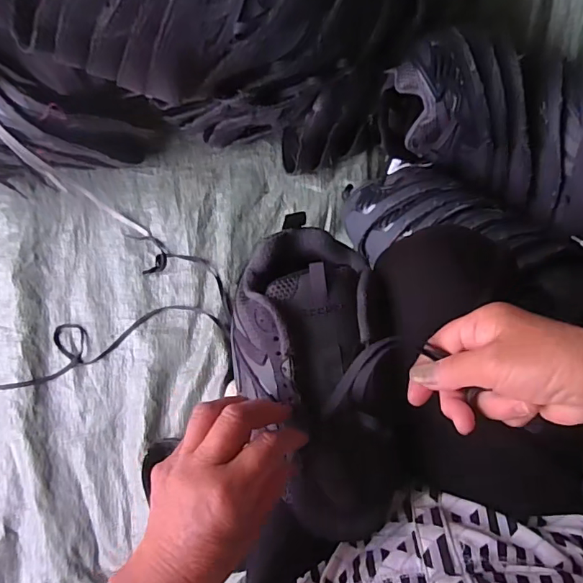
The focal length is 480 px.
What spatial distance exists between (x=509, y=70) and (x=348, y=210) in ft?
0.80

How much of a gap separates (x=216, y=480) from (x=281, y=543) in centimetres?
12.8

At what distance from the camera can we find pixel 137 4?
1.718 feet

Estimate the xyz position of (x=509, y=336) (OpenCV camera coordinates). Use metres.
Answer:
(0.125, 0.028, 0.265)

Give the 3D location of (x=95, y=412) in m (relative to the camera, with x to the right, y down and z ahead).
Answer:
(-0.323, 0.211, 0.799)

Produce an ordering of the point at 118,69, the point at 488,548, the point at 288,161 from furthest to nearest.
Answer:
1. the point at 288,161
2. the point at 118,69
3. the point at 488,548

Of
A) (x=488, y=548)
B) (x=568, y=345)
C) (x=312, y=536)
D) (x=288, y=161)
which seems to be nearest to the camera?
(x=568, y=345)

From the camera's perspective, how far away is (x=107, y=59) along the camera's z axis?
0.57m

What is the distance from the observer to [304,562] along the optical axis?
0.33m

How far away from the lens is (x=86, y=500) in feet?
2.52

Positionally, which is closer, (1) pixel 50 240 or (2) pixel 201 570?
(2) pixel 201 570

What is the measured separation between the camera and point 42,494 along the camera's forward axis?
0.77 metres

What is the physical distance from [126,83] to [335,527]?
1.663 feet

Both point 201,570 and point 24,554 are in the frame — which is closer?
point 201,570

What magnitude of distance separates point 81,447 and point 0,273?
12.65 inches

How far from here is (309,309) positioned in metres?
0.35

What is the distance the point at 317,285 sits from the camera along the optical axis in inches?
13.72

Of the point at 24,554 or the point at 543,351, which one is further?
the point at 24,554

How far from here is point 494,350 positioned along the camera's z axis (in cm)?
26.7

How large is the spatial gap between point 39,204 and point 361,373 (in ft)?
2.49

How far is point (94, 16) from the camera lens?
538mm

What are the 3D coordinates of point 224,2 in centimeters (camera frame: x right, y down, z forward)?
(-5.9, -26.0, 51.4)

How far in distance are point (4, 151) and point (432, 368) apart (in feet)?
2.30
